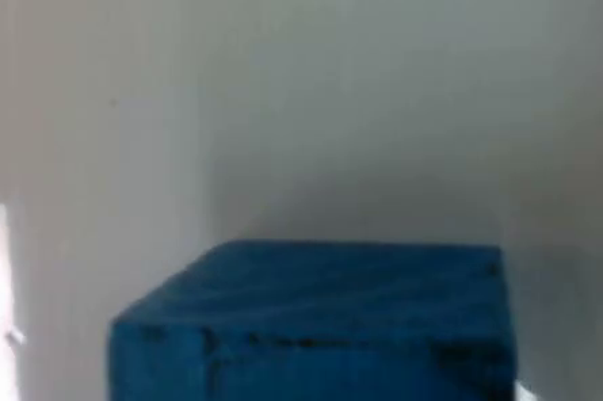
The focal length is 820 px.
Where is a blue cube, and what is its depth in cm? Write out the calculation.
Location: (327, 348)
Endpoints: (109, 348), (512, 348)
Span in the image = 512 - 109 = 403 px
Real span ≈ 5.2 cm
Depth = focal length × real span / span in the image = 820 × 5.2 / 403 = 10.6 cm
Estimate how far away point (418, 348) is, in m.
0.102
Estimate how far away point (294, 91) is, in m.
0.154
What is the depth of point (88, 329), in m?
0.166
